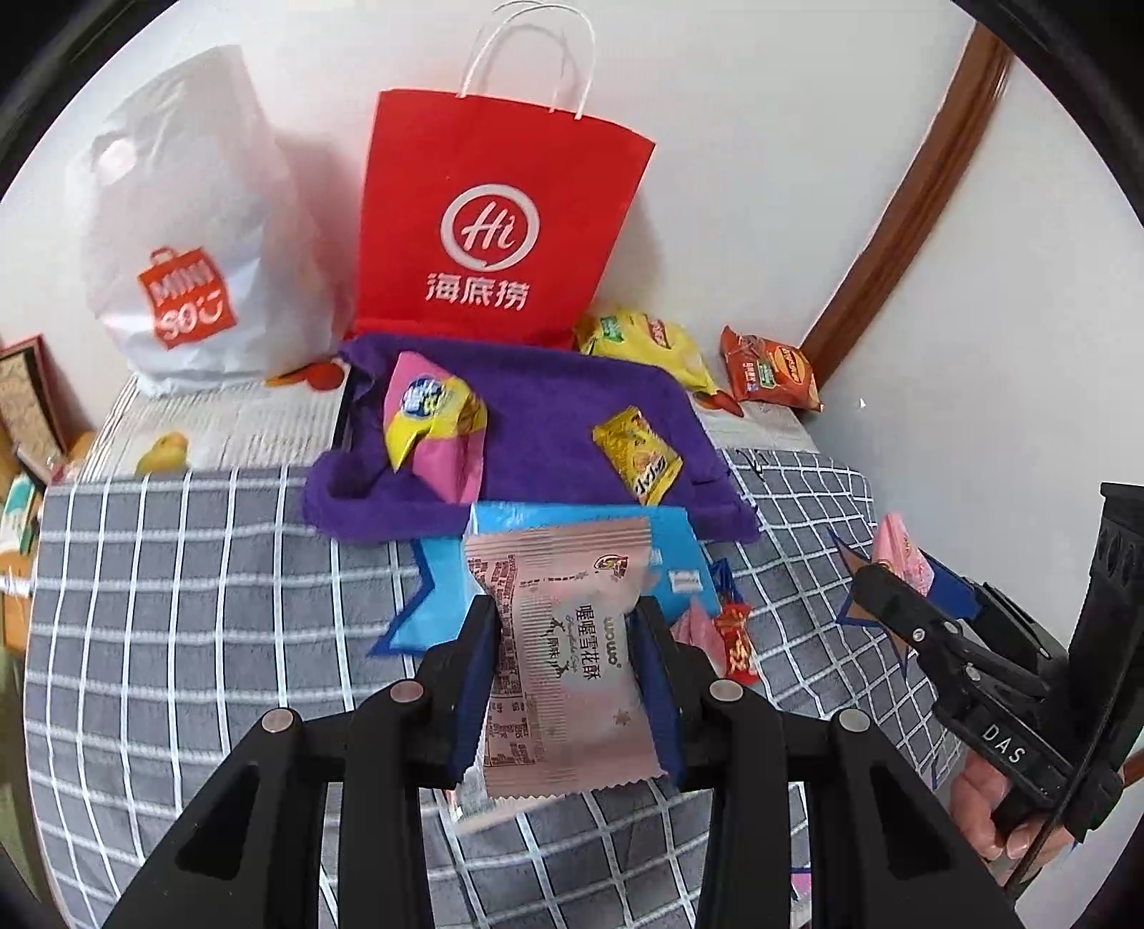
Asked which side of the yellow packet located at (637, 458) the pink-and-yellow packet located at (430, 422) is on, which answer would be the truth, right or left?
Left
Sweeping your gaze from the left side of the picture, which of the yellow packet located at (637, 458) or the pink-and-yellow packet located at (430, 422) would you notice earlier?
The pink-and-yellow packet
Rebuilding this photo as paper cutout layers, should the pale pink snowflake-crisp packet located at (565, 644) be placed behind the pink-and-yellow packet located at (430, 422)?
No
